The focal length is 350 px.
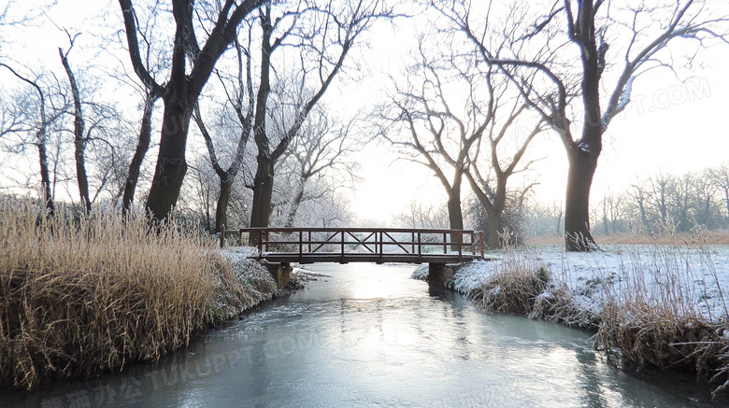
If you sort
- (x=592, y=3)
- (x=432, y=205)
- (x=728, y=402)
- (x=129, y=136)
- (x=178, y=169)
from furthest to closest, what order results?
(x=432, y=205), (x=129, y=136), (x=592, y=3), (x=178, y=169), (x=728, y=402)

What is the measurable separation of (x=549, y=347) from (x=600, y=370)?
2.64 feet

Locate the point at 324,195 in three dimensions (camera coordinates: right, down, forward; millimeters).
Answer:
(-2350, -498, 20969)

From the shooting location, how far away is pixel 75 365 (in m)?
3.42

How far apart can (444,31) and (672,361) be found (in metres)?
10.1

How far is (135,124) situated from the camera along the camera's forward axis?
12.9m

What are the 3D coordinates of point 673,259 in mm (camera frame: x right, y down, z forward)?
(3506, 626, 4023)

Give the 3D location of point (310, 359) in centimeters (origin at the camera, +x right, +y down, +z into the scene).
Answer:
(-65, 188, 427)

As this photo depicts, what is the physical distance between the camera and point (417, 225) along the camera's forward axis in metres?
37.0

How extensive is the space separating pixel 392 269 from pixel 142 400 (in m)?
13.1

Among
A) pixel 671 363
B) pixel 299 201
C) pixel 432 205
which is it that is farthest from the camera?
pixel 432 205

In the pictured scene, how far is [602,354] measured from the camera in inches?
167

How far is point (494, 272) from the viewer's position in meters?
7.46

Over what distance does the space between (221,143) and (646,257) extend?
1520cm

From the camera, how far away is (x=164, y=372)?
3734mm

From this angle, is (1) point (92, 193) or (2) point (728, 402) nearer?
(2) point (728, 402)

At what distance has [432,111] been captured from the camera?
1438 centimetres

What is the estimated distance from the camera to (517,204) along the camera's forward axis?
19.7 m

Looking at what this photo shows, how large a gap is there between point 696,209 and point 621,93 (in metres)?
31.5

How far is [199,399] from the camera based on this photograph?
3.21 m

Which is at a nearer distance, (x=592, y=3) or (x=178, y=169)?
(x=178, y=169)

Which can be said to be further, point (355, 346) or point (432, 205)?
point (432, 205)

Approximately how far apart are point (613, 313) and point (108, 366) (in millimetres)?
5403
